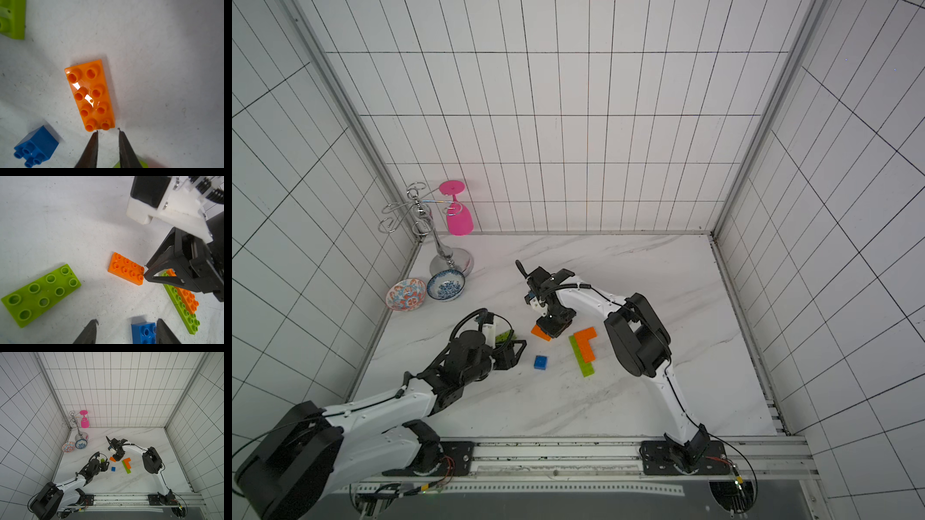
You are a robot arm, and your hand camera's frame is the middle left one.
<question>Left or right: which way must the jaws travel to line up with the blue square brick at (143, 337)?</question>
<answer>right</answer>
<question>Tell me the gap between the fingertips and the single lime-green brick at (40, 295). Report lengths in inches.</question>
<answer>approx. 3.3 inches</answer>
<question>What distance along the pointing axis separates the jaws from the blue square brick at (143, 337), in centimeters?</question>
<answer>approx. 2.5 centimeters</answer>
